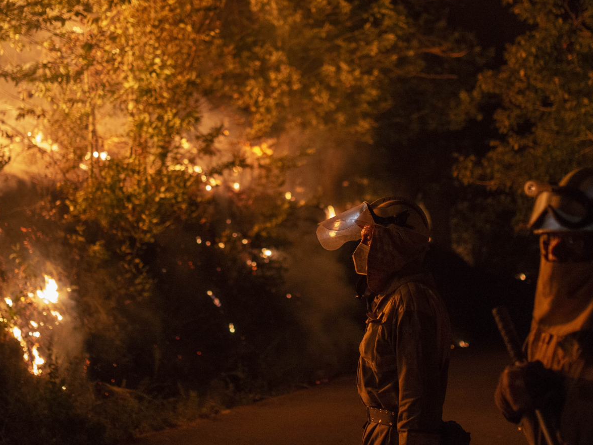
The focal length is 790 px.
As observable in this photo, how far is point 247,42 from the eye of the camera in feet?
47.4

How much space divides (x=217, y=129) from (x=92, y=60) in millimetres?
2209

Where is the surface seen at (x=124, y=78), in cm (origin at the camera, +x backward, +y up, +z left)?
(-971, 180, 214)

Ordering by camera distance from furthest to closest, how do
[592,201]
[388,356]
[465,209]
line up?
[465,209] > [388,356] > [592,201]

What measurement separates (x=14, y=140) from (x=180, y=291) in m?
3.19

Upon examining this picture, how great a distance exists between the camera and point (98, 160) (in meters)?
10.4

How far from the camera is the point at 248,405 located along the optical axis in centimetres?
1006

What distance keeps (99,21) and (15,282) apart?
10.6ft

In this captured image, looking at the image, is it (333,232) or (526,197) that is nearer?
(333,232)

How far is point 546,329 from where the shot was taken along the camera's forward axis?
2552 mm

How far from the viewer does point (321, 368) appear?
13.5 m

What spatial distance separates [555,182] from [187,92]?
6520mm

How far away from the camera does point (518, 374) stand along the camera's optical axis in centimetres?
247

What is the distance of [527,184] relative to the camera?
2.76 m

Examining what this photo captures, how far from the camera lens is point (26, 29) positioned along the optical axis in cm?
818

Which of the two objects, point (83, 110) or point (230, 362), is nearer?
point (83, 110)

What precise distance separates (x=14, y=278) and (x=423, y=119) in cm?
1574

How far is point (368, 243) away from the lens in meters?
3.74

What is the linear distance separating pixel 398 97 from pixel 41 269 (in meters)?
13.8

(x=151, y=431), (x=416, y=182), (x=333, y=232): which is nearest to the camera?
(x=333, y=232)

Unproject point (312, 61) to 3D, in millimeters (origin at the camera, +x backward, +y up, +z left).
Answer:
(-15748, 3204, -307)

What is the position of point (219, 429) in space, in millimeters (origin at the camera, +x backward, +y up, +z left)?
(-8532, -2250, 837)

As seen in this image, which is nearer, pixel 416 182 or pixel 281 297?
pixel 281 297
